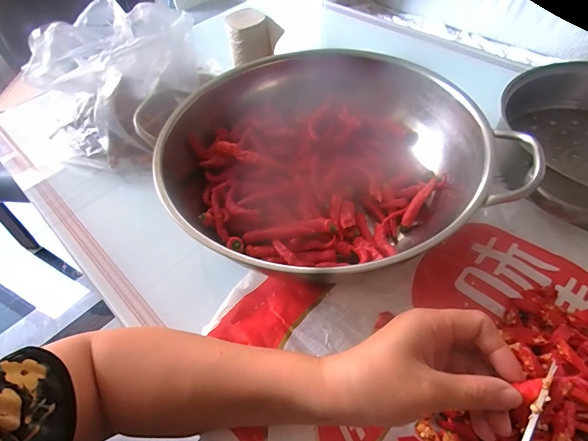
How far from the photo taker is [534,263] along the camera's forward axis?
366mm

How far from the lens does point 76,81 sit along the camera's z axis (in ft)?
1.42

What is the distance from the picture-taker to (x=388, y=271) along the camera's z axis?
38.2 centimetres

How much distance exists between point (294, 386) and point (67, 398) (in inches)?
6.28

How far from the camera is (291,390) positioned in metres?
0.24

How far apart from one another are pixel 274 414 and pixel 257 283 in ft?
0.48

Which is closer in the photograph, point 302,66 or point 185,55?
point 185,55

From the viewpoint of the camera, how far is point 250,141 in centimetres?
47.3

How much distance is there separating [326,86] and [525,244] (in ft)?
1.08

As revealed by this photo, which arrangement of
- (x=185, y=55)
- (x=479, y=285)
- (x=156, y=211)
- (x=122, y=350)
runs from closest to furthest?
(x=122, y=350), (x=479, y=285), (x=185, y=55), (x=156, y=211)

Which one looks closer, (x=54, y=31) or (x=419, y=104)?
(x=54, y=31)

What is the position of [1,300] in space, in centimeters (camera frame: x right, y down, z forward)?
(-118.1, 32.2, 143.4)

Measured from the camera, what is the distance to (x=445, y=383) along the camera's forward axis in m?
0.22

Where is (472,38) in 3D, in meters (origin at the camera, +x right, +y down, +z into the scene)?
(0.699, -0.712, 1.389)

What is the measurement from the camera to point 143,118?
0.49 metres

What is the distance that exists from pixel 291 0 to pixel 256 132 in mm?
1250

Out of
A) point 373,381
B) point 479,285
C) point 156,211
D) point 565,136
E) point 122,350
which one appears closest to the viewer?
point 373,381

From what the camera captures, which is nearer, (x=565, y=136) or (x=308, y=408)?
(x=308, y=408)

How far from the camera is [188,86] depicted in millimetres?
493

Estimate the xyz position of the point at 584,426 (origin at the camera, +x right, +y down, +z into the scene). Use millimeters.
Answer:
(211, 150, 258)

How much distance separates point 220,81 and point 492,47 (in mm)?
1320

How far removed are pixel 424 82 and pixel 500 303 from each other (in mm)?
293

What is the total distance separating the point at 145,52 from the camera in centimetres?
41.7
